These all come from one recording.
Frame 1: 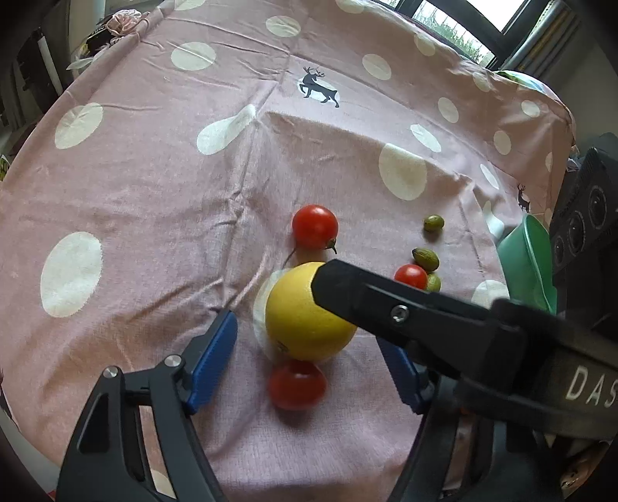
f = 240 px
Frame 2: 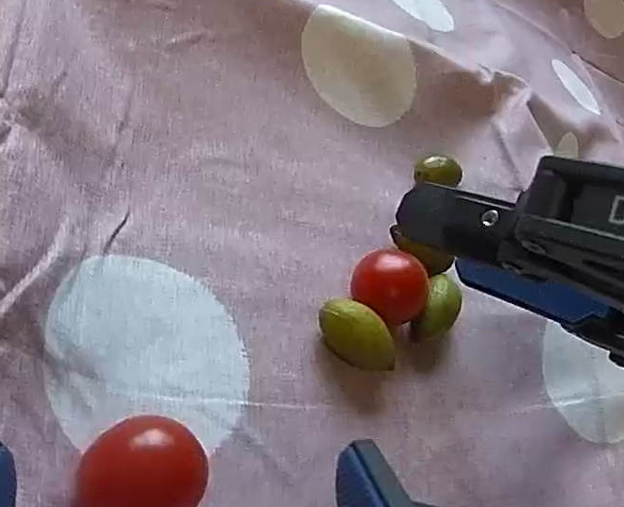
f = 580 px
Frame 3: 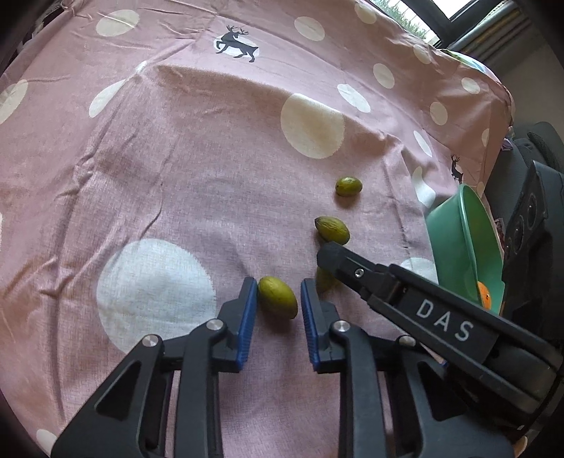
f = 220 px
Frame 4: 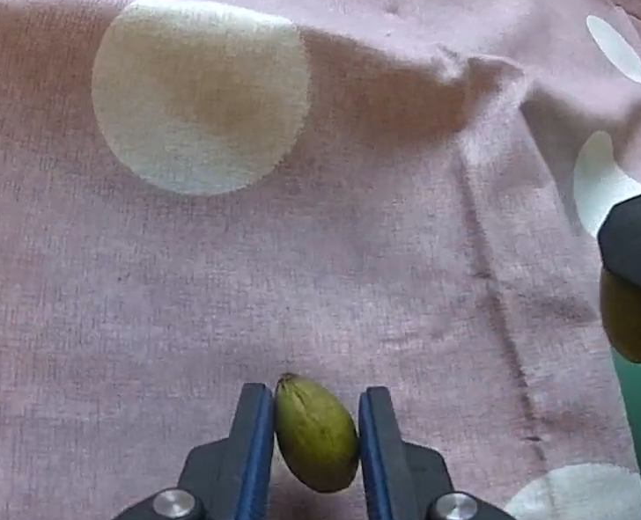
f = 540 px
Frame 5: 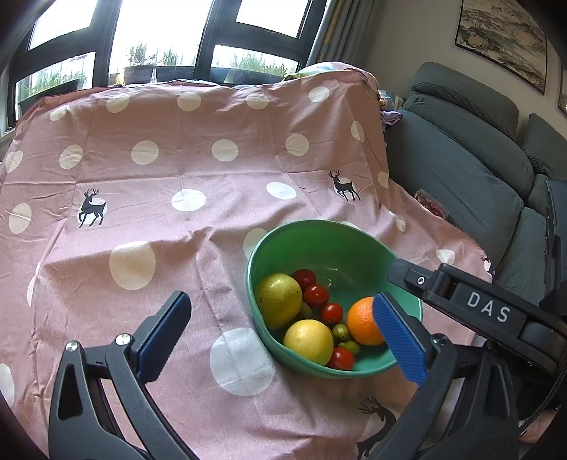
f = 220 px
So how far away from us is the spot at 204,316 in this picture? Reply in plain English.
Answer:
Looks like 8.4 inches.
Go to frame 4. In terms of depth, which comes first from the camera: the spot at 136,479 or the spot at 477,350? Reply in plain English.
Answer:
The spot at 136,479 is closer.
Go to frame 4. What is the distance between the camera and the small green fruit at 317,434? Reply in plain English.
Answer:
4.4 inches.
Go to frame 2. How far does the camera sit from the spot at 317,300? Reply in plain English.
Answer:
Its depth is about 8.1 inches.
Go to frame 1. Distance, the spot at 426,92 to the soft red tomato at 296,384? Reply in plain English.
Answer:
They're about 22.5 inches apart.
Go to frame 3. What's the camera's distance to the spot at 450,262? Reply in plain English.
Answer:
Maybe 6.0 inches.
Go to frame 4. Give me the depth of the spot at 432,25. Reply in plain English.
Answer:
It's about 9.7 inches away.
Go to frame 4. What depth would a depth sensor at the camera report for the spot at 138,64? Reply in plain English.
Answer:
Looks like 5.7 inches.
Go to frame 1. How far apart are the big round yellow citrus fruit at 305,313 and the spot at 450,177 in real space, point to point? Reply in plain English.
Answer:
That's roughly 10.2 inches.
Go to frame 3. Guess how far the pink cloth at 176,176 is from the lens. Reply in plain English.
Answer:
Roughly 5.0 inches.
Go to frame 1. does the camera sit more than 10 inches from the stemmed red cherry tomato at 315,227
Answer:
No
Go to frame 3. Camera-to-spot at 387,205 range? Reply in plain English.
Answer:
Depth: 7.5 inches.
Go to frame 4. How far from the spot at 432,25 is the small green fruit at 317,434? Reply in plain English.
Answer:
Estimated: 8.4 inches.
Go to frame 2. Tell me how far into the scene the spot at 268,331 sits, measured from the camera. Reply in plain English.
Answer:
Close to 7.4 inches.
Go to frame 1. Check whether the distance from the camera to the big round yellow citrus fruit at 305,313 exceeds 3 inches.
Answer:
Yes
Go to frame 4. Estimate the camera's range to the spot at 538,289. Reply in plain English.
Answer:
It's 6.1 inches away.
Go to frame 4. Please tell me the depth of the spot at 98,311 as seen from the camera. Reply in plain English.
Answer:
Depth: 5.1 inches.
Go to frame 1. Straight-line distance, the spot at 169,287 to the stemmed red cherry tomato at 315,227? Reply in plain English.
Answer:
About 3.9 inches, straight-line.
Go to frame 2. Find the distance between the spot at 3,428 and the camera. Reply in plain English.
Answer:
I'd say 4.5 inches.
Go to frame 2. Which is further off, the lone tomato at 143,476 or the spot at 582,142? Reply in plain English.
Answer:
The spot at 582,142, I'd say.
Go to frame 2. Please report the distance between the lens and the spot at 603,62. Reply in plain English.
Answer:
23.1 inches.
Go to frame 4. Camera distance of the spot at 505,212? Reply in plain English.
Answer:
It's roughly 6.6 inches from the lens.
